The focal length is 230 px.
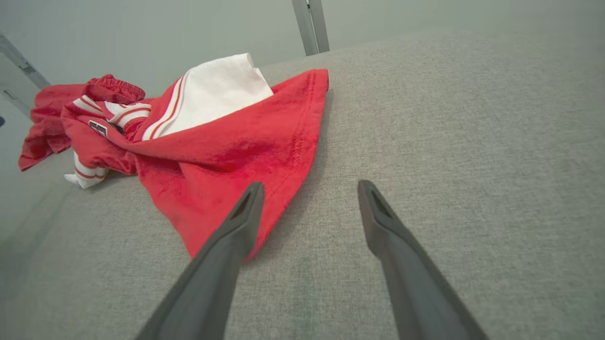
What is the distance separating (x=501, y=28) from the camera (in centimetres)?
28.2

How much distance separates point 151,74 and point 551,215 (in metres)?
0.984

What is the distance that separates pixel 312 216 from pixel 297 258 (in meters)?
0.029

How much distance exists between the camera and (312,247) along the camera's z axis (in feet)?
0.471

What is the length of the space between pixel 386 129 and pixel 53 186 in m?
0.412

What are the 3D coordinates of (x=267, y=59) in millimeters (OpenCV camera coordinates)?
(-105, -338, 710)

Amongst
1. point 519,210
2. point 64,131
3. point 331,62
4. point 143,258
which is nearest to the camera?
point 519,210

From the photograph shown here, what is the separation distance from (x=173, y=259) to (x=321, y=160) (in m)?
0.131

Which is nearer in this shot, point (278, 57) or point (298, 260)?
point (298, 260)

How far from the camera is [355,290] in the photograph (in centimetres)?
12.3

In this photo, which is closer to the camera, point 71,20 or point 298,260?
point 298,260

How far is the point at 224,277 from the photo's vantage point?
0.222 ft

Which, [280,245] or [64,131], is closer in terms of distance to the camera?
[280,245]

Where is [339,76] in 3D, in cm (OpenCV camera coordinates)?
(4.5, -11.3, 28.0)

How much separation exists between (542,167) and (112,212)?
34.0 centimetres

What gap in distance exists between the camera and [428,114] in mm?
193

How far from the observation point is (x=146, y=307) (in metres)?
0.149

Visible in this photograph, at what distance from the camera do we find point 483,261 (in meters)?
0.116

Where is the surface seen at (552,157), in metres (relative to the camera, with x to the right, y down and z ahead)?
(0.159, -0.008, 0.141)

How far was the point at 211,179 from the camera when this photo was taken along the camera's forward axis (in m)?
0.190

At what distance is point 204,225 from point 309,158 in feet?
0.291

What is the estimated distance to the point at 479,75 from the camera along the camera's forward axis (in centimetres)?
21.4

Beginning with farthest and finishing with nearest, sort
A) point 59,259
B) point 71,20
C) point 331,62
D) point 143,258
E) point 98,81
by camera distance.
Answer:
point 71,20
point 98,81
point 331,62
point 59,259
point 143,258
